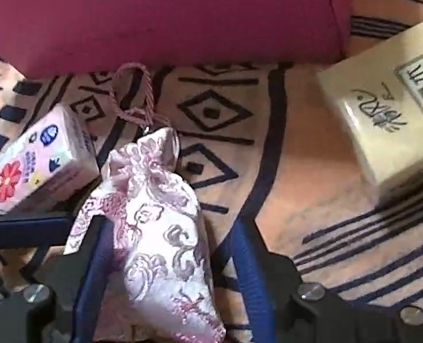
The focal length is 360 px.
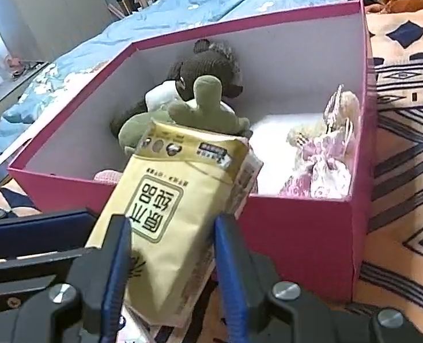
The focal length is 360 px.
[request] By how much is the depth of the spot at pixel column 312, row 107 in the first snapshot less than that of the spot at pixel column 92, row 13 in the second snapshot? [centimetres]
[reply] 250.4 centimetres
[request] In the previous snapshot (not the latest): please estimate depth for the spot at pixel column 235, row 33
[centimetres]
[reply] 16.0 centimetres
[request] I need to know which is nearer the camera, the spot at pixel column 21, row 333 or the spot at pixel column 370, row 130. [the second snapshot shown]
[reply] The spot at pixel column 21, row 333
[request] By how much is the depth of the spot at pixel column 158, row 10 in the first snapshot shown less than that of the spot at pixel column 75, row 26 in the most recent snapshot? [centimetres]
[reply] 237.4 centimetres
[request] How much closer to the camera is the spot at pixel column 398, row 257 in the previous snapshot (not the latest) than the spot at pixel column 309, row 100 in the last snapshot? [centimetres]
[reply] 27.3 centimetres
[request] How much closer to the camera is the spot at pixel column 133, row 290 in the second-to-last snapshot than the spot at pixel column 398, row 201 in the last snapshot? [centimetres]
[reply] 14.2 centimetres
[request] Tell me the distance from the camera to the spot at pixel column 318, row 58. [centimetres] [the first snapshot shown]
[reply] 15.6 centimetres
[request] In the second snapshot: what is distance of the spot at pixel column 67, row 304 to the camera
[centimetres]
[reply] 7.3 centimetres
